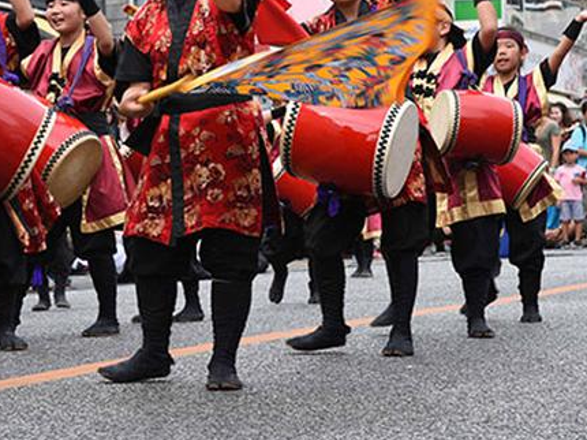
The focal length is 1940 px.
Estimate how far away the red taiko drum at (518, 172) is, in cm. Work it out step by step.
Opposite edges: (502, 195), (542, 155)
Actual span ~ 26.1 cm
Apparent span = sqrt((542 - 502)**2 + (195 - 155)**2) = 57 px
Depth = focal length * actual span / apparent span = 1940 * 26.1 / 57 = 888.3 cm
